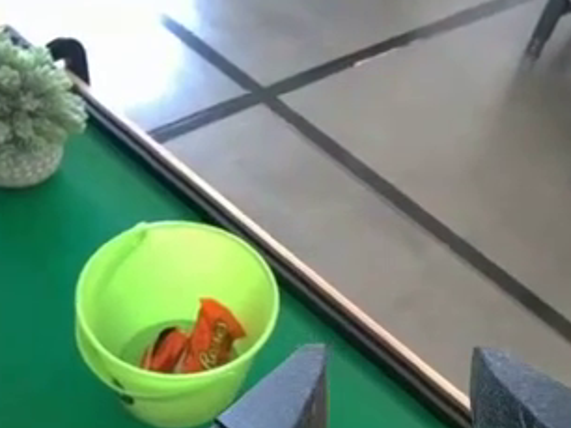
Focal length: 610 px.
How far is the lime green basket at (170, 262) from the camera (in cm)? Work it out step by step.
True span ≈ 15.4 cm
Opposite edges: (121, 399), (217, 229)
Span in the image = √((217 - 121)² + (399 - 229)²) = 195 px
Distance from the camera = focal length · true span / span in the image = 610 · 15.4 / 195 = 48.2 cm
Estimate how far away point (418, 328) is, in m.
1.731
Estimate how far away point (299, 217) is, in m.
1.904
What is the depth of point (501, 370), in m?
0.092
